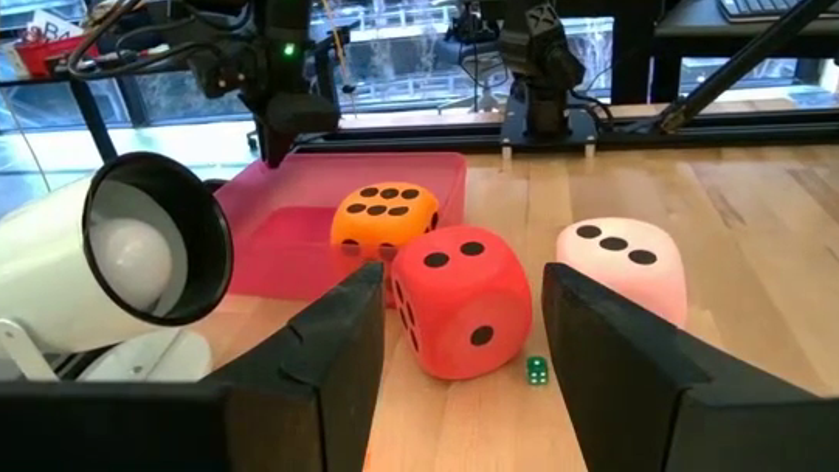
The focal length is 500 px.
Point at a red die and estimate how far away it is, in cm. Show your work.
Pixel: (461, 283)
Opposite edges: (436, 231), (492, 368)
Span in pixels = sqrt((492 - 436)^2 + (368 - 231)^2) = 148 px
Actual span ≈ 11.0 cm
Depth = focal length * actual span / span in pixels = 500 * 11.0 / 148 = 37.2 cm
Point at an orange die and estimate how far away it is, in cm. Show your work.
Pixel: (388, 213)
Opposite edges: (334, 221), (438, 221)
Span in pixels = 438 - 334 = 104 px
Actual span ≈ 9.7 cm
Depth = focal length * actual span / span in pixels = 500 * 9.7 / 104 = 46.6 cm
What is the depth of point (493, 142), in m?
0.735
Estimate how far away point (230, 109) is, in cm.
320.5
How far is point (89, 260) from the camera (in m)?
0.278
